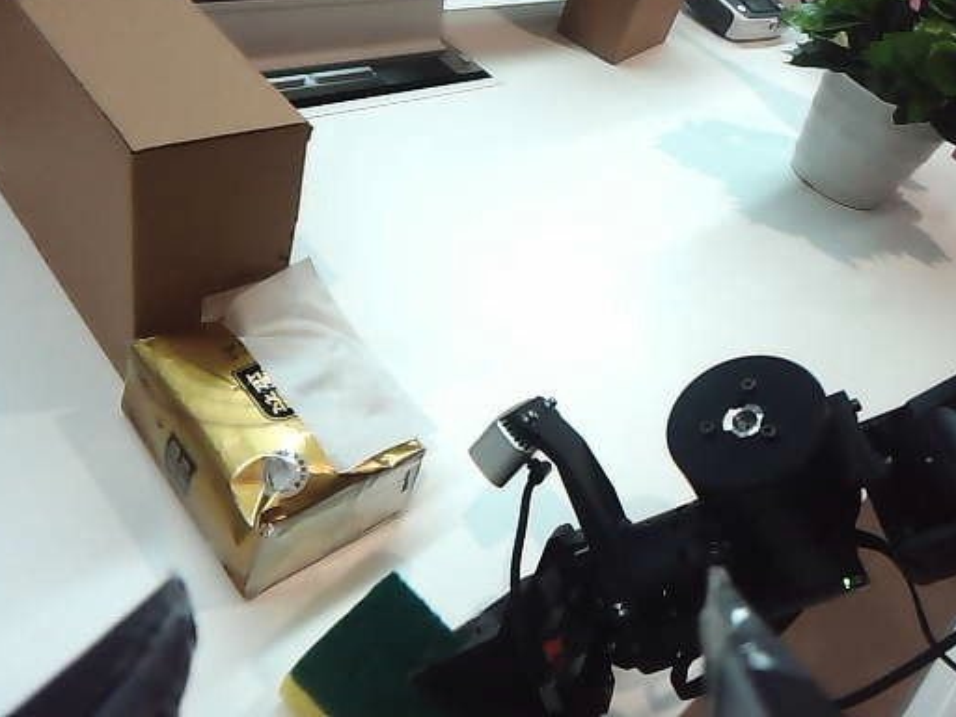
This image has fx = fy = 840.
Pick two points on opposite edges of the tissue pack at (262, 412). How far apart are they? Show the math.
Physical size ≈ 13.9 cm
Opposite edges: (207, 325), (346, 543)
Apparent size = √((346 − 207)² + (543 − 325)²) = 259 px
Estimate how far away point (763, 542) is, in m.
0.329
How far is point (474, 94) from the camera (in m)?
0.902
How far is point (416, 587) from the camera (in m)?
0.450
